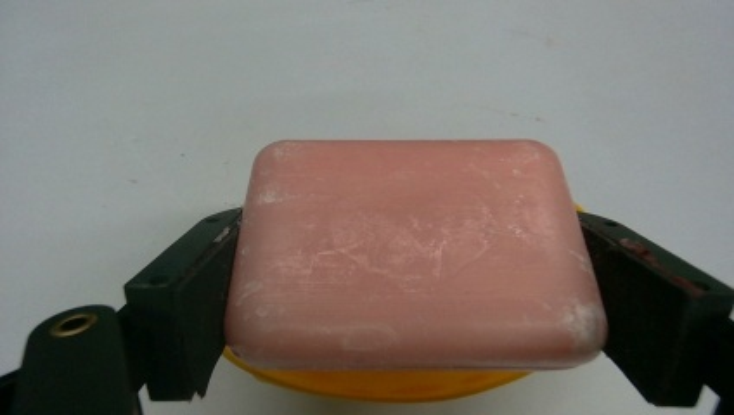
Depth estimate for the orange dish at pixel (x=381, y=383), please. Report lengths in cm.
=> 10.9 centimeters
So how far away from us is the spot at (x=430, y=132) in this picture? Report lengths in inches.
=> 8.2 inches
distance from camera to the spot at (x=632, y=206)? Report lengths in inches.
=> 7.4 inches
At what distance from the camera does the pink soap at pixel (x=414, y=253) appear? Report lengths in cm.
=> 7.6 centimeters
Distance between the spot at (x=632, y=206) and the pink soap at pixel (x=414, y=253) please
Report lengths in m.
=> 0.168 meters
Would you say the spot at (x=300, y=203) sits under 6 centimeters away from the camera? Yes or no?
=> No
